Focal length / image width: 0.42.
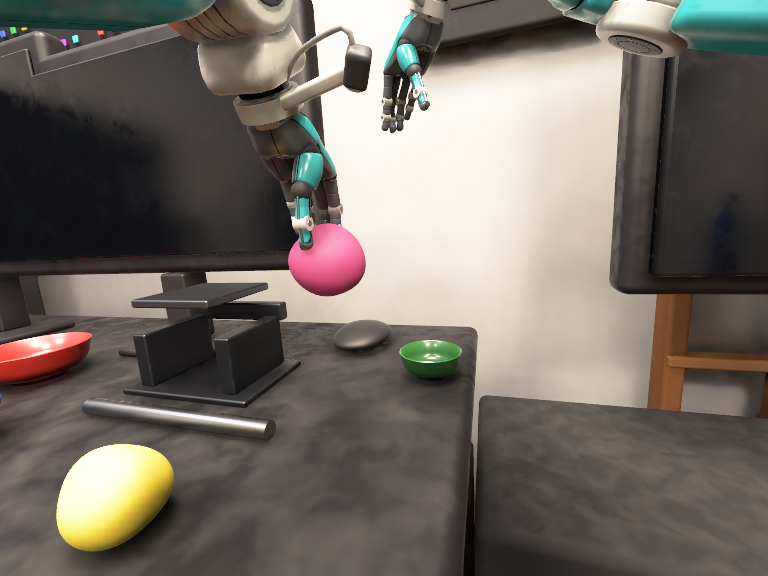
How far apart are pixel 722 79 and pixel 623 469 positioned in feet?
2.06

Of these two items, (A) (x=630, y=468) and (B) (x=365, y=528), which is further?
(A) (x=630, y=468)

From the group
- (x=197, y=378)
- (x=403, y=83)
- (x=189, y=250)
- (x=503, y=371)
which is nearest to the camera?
(x=403, y=83)

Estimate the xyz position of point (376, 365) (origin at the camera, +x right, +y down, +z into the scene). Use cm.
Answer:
(-1.0, 10.6, 46.1)

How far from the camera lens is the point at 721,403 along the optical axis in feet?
3.02

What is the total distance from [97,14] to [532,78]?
40.83 inches

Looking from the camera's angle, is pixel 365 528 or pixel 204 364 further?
pixel 204 364

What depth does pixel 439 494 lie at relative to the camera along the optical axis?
235mm

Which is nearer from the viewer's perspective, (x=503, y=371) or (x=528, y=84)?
(x=528, y=84)

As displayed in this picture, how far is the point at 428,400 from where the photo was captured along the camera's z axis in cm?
36.1

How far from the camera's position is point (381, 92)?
1.02 m

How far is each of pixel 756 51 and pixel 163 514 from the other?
0.56 m

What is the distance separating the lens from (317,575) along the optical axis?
0.18 meters

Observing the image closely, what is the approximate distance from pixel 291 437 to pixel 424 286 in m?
0.82

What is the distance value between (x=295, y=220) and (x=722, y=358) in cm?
103.2

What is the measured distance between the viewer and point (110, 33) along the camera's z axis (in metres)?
1.16

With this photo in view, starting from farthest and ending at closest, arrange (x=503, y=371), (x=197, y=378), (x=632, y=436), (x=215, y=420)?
(x=503, y=371) → (x=632, y=436) → (x=197, y=378) → (x=215, y=420)

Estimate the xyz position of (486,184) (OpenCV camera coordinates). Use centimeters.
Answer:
(29.8, -30.1, 98.5)

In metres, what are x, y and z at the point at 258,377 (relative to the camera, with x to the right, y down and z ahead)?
(-0.155, 0.110, 0.417)

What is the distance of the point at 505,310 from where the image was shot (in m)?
1.04

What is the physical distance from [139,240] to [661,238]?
32.00 inches

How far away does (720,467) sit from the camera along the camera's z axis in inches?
23.72

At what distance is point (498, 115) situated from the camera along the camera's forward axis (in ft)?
3.10
